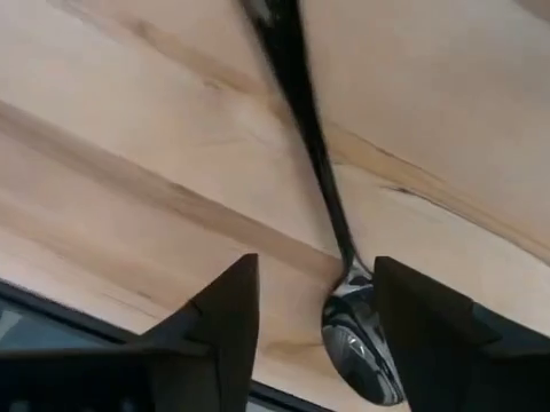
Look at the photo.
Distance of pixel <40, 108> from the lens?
11.8 centimeters
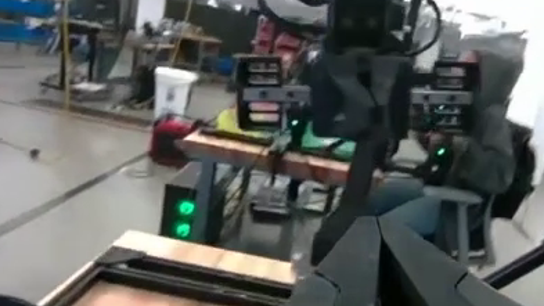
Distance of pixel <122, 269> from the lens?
75.7 centimeters
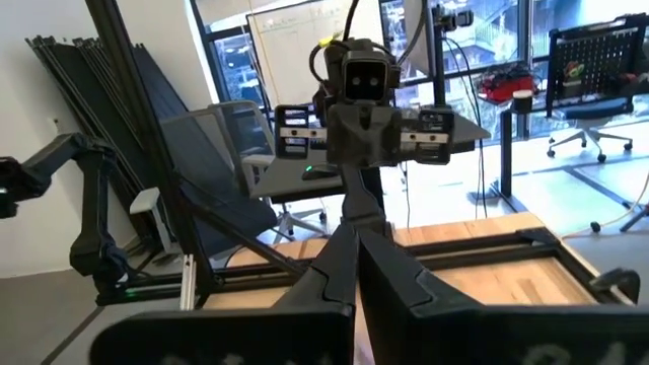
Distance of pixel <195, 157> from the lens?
199.1 centimeters
